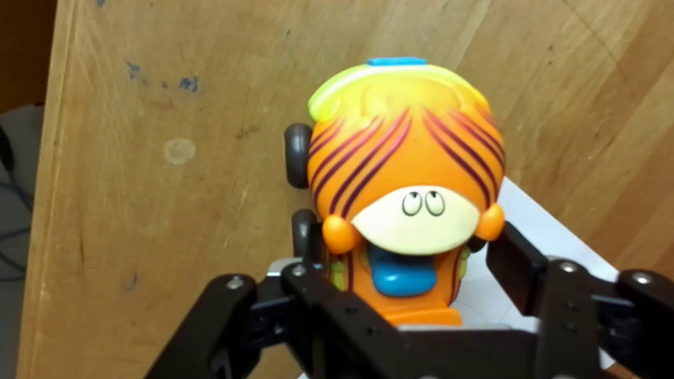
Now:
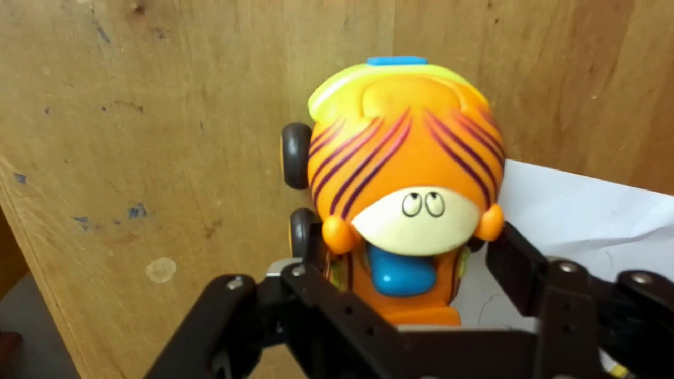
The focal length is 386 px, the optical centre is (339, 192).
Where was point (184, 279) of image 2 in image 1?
[194, 169]
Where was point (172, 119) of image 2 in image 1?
[268, 14]
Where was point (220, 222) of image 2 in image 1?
[256, 128]
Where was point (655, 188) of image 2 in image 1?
[600, 255]
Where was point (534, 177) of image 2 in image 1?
[521, 205]
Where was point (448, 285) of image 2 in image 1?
moved
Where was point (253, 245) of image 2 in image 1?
[274, 163]
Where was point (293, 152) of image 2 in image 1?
moved
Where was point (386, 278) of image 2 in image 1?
moved
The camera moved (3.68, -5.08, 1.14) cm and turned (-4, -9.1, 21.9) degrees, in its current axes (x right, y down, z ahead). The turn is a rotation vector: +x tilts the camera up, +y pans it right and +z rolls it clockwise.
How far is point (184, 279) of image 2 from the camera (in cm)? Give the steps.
In image 1: (194, 169)
Lens distortion: small
Without the rotation = (194, 169) rotated by (4, 9.1, -21.9) degrees = (256, 186)
Shift in y = 186 - 279 = -93 px
Pixels from centre = 186 - 192 = -6 px
Depth = (focal length * move down - pixels from centre * move ahead) / shift = (386 * (-5.08) - (-6) * 1.14) / (-93) = (-1960.88 - (-6.84)) / (-93) = -1954.04 / (-93) = 21.0 cm
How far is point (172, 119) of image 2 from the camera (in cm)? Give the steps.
In image 1: (268, 14)
Lens distortion: small
Without the rotation = (268, 14) rotated by (4, 9.1, -21.9) degrees = (261, 15)
Shift in y = 15 - 119 = -104 px
Pixels from centre = 15 - 192 = -177 px
Depth = (focal length * move down - pixels from centre * move ahead) / shift = (386 * (-5.08) - (-177) * 1.14) / (-104) = (-1960.88 - (-201.78)) / (-104) = -1759.1 / (-104) = 16.9 cm
